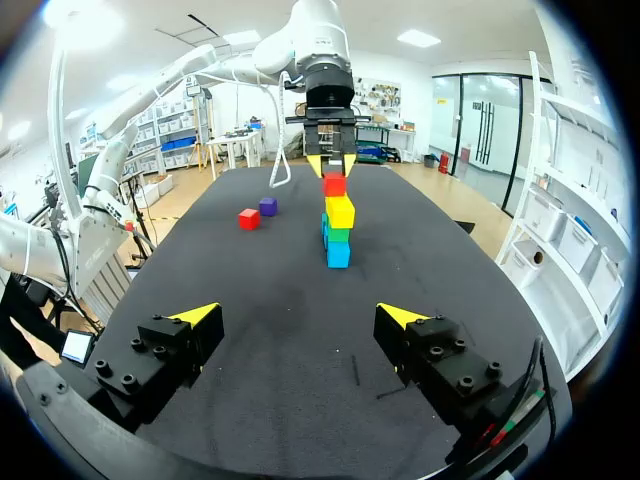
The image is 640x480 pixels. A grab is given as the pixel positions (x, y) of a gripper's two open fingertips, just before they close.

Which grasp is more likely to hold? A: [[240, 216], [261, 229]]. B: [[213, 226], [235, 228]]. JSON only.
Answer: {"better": "A", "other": "misses"}

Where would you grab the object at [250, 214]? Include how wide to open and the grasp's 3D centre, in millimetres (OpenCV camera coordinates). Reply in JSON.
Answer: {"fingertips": [[236, 230], [264, 216]], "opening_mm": 71, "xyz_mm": [-110, -20, 413]}

